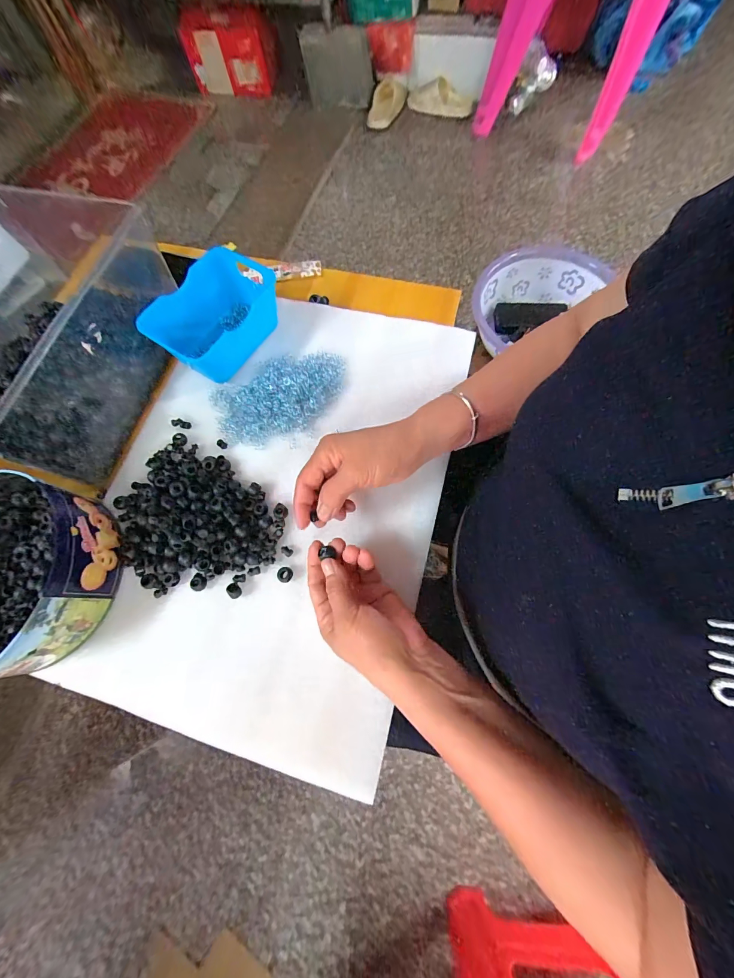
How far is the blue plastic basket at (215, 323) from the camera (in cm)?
42.2
